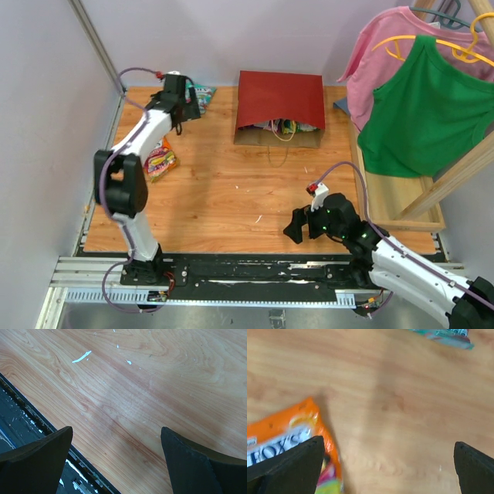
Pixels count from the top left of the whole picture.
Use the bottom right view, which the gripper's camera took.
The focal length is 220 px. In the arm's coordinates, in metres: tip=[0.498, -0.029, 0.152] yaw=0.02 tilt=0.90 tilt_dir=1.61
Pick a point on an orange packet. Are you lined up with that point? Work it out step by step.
Orange packet: pixel (276, 439)
Going straight down, the gripper lands at: (391, 433)
Error right in the picture ≈ -0.135 m
Error up in the picture ≈ -0.009 m
Picture right, in the arm's axes = (cos(yaw), sin(yaw)) = (cos(0.02), sin(0.02)) = (1.000, 0.020)
Picture up, in the arm's axes = (-sin(yaw), cos(yaw)) = (-0.020, 1.000)
Move = error right × picture right + error up × picture up = -0.135 × (1.000, 0.020) + (-0.009) × (-0.020, 1.000) = (-0.135, -0.012) m
Goal = tip + move = (0.498, -0.029) + (-0.135, -0.012) = (0.363, -0.041) m
Length of the move = √((-0.135)² + (-0.012)²) = 0.136 m
Lined up (within 0.02 m)? 0.136 ≥ 0.02, so no
